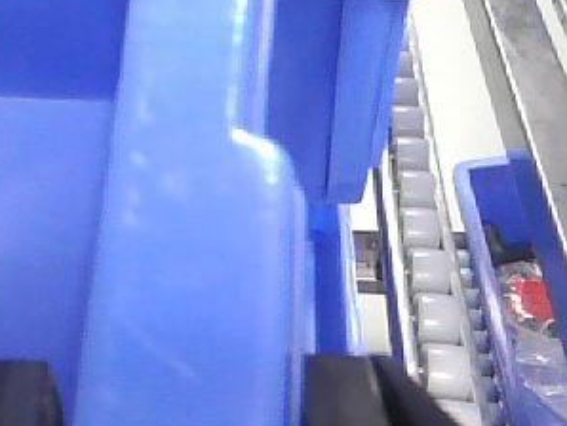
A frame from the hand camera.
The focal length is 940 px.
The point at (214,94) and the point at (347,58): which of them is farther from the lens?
point at (347,58)
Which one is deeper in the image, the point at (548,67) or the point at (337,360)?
point at (548,67)
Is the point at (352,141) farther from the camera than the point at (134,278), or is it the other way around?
point at (352,141)
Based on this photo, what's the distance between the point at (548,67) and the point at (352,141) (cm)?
34.8
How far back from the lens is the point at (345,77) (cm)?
39.1
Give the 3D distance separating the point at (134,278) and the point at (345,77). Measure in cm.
30.3
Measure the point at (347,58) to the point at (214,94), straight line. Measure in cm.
27.4
